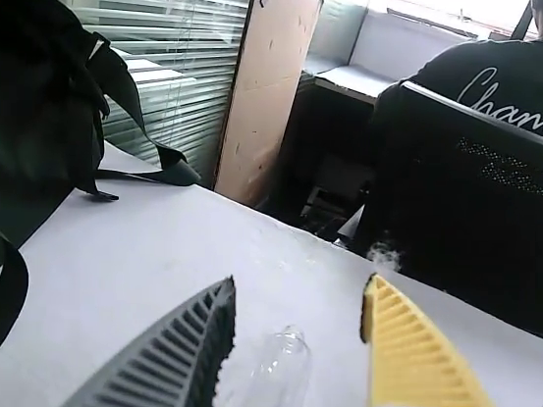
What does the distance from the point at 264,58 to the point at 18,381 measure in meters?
0.94

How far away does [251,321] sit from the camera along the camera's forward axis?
0.38 m

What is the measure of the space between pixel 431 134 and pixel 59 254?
0.42 meters

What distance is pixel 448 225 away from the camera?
58.3cm

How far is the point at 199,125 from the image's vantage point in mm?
982

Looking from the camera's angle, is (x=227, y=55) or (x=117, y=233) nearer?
(x=117, y=233)

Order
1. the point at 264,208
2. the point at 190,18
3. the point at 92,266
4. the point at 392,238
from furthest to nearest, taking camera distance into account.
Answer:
the point at 264,208 > the point at 190,18 > the point at 392,238 > the point at 92,266

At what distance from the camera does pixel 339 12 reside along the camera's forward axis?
1576 mm

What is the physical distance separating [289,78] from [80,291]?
1.05 meters

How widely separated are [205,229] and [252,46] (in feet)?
2.13

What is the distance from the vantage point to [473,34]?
183.6cm

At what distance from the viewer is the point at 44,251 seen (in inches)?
15.20

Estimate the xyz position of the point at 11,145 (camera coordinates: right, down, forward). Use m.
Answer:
(-0.232, -0.052, 0.395)

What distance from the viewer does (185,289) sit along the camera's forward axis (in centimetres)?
39.1

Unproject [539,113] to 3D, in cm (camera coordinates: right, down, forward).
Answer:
(41.4, -14.0, 68.7)

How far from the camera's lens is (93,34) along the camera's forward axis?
1.507 feet

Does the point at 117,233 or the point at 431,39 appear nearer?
the point at 117,233

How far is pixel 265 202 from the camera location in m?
1.56

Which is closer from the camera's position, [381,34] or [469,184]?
[469,184]

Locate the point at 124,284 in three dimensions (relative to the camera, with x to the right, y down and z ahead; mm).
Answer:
(-124, 69, 377)

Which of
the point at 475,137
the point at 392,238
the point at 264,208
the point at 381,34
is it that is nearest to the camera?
the point at 475,137

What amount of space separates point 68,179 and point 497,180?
470 millimetres

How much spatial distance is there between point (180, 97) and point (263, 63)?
0.29 meters
